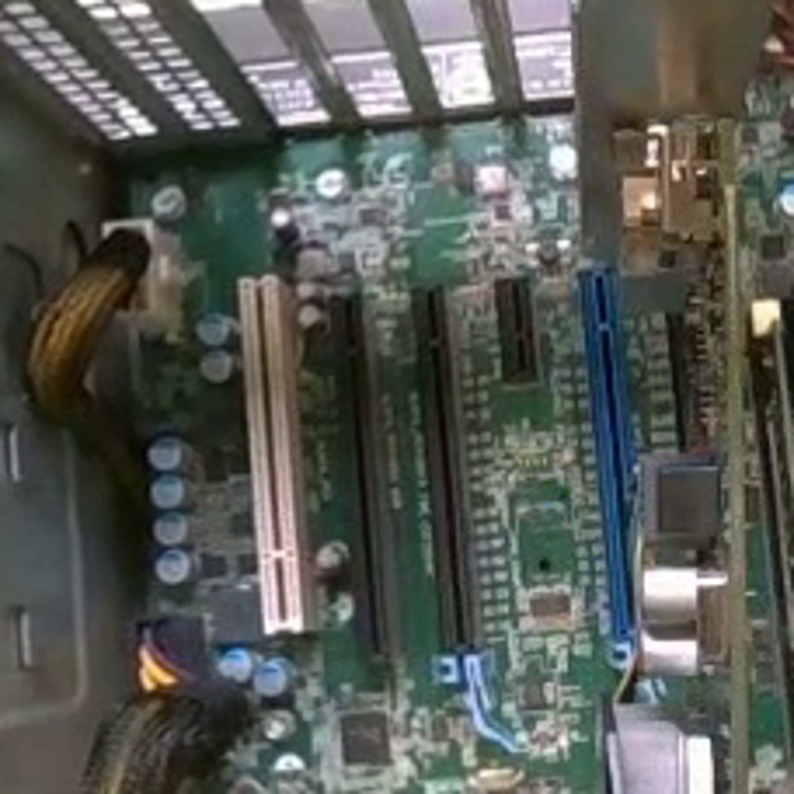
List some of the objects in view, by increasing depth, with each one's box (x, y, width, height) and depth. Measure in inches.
1. black yellow cable bundle: [24, 230, 126, 271]; 10.7 in
2. blue plastic part: [578, 268, 59, 383]; 13.0 in
3. black memory slot: [331, 293, 66, 369]; 13.3 in
4. black memory slot: [411, 286, 66, 365]; 13.3 in

